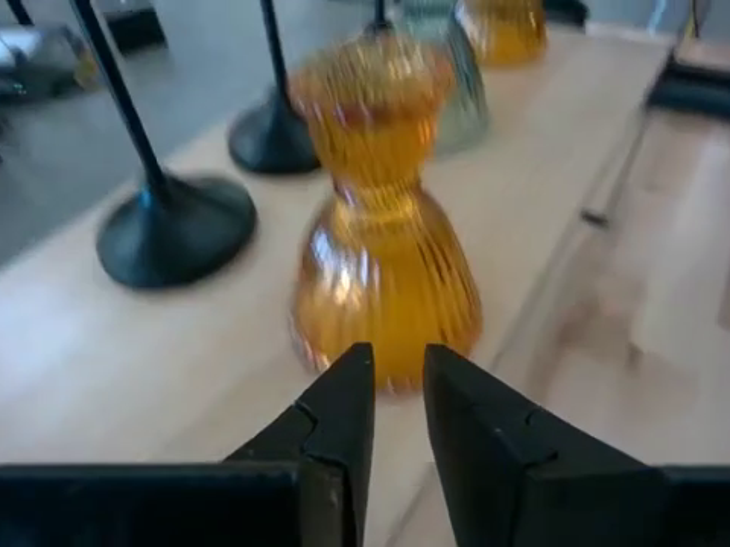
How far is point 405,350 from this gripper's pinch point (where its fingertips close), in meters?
0.037

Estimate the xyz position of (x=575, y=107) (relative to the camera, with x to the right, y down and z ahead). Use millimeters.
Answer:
(113, -89, 266)

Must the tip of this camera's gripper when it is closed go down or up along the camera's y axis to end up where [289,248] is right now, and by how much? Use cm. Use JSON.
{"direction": "up", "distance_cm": 3.1}

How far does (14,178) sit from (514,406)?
2504mm

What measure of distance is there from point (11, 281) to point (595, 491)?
23.2 centimetres

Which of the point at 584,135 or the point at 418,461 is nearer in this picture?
the point at 418,461

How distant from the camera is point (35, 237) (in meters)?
1.767

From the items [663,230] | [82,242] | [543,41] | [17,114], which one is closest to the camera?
[82,242]

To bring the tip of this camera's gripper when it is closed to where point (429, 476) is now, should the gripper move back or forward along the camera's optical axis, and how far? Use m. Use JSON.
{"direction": "forward", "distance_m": 0.032}

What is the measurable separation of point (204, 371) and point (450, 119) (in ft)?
0.521

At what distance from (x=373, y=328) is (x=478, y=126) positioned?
0.485ft

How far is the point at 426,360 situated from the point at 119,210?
0.159 metres

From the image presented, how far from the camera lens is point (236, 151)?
24.3 centimetres

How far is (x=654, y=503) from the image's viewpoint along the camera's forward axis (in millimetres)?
37

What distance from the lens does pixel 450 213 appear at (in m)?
0.215

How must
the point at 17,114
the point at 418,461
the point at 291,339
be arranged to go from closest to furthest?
the point at 418,461, the point at 291,339, the point at 17,114

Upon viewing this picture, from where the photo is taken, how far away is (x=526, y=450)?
0.203 ft

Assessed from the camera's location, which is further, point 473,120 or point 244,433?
point 473,120

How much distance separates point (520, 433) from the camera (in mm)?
66

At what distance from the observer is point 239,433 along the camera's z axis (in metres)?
0.153

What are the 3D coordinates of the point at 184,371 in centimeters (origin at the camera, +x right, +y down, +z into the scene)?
(-6.3, 3.4, 17.0)

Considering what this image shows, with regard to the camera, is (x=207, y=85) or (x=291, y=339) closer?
(x=291, y=339)

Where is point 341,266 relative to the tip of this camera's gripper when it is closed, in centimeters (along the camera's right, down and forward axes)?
(-1.5, -2.2, 3.3)

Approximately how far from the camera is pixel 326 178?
237mm

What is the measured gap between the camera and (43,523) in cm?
3.6

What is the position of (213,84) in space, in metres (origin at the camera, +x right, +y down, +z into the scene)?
(-0.773, -0.967, 2.500)
